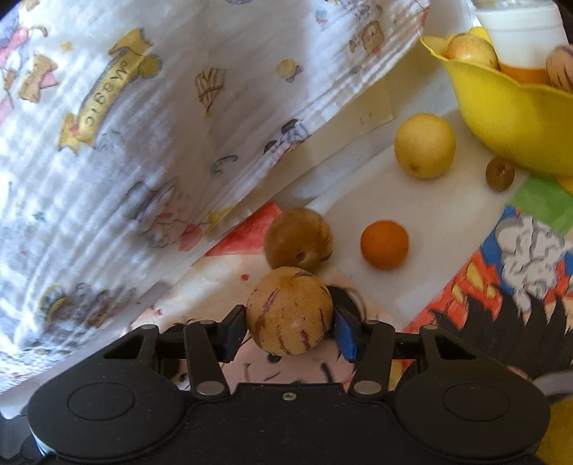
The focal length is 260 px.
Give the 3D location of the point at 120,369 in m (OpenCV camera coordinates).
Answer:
(-0.044, 0.032, 0.054)

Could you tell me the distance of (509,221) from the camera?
14.4 cm

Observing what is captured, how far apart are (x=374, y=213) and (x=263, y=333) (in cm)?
13.6

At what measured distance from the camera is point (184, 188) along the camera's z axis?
6.12 inches

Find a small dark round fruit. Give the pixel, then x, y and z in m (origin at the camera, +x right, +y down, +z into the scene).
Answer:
[499, 174], at (0.162, -0.056, 0.154)

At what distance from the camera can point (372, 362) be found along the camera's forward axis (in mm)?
68

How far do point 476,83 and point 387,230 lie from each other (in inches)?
5.34

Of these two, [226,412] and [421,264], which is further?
[421,264]

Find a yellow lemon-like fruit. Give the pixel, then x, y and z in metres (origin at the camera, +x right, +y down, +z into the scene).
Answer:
(425,144), at (0.105, -0.079, 0.177)

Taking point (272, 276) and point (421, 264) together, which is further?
point (421, 264)

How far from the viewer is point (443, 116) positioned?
240 millimetres

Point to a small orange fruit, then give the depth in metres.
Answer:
[384,244], 0.161 metres

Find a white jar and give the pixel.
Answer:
(519, 28)

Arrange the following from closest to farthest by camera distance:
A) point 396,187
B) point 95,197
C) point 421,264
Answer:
point 95,197
point 421,264
point 396,187

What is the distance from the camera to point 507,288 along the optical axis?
123 millimetres

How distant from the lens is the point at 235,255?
0.232 m

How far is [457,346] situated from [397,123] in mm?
243

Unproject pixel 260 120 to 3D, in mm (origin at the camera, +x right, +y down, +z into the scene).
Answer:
(-19, -86, 169)

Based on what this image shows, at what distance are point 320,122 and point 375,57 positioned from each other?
0.076 meters

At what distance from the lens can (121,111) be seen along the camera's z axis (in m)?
0.102

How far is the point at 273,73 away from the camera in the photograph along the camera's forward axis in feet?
0.504

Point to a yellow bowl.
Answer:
(508,118)
